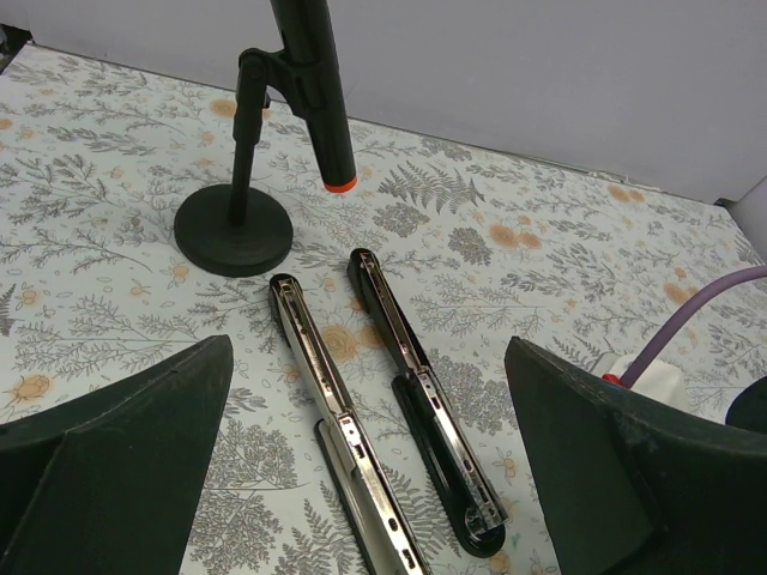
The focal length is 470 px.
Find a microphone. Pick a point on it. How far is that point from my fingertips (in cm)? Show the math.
Where the fingertips would meet: at (369, 348), depth ≈ 14.9 cm
Microphone: at (302, 18), depth ≈ 30.7 cm
Ahead = object depth − fingertip depth = 30.7 − 14.9 = 15.8 cm
Right of the fingertips ≈ -4.6 cm
Down from the fingertips ≈ -19.8 cm
Total distance = √(ahead² + right² + down²) = √(15.8² + (-4.6)² + (-19.8)²) = 25.7 cm
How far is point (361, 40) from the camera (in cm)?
60.0
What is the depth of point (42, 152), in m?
0.466
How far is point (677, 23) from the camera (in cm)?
61.0
